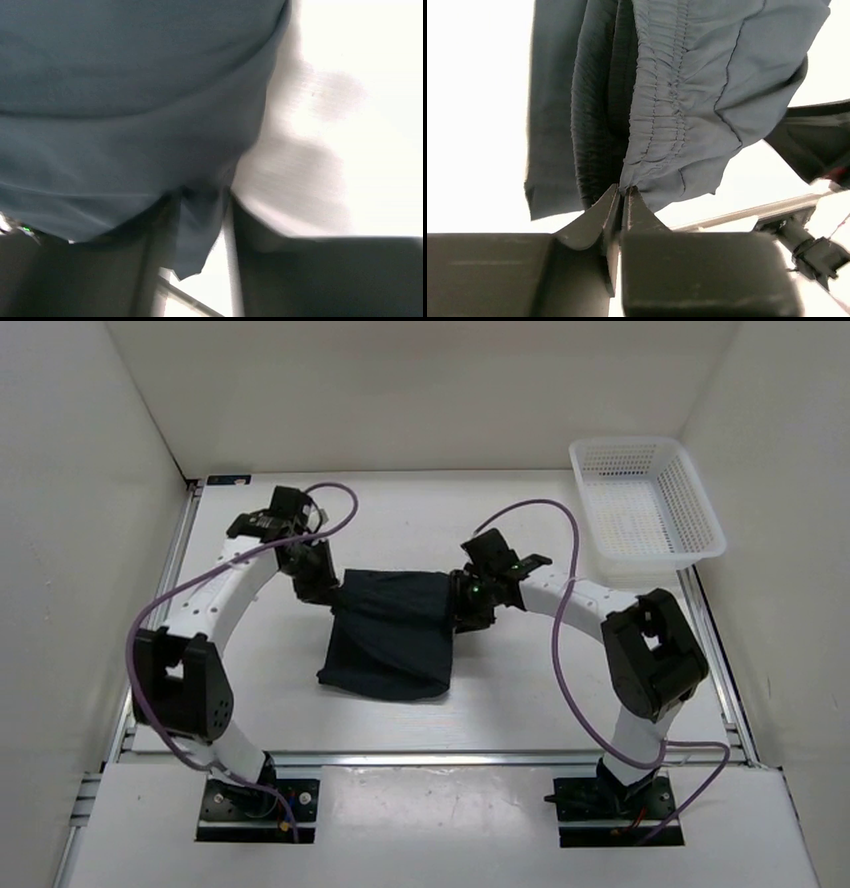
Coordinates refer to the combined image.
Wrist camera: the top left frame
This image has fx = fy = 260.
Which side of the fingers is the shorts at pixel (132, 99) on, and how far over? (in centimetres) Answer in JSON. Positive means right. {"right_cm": -4.0}
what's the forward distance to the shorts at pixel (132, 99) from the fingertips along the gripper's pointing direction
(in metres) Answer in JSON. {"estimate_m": 0.041}
